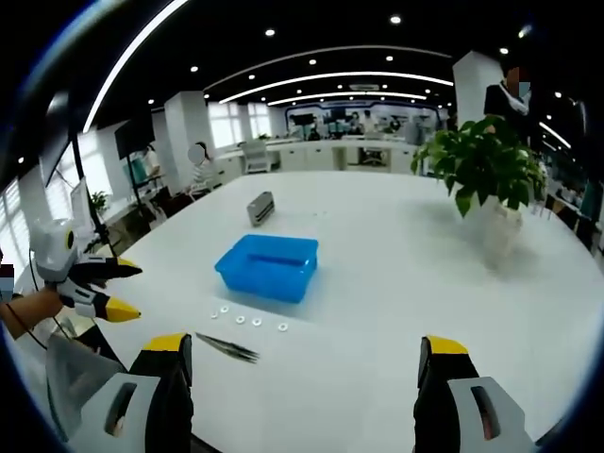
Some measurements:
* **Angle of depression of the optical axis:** 28 degrees
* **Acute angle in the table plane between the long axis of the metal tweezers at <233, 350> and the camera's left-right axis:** 16 degrees
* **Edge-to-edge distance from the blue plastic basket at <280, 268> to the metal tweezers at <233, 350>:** 9.7cm
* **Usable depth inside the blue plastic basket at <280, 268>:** 5.1cm
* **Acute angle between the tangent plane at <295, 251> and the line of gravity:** 10 degrees
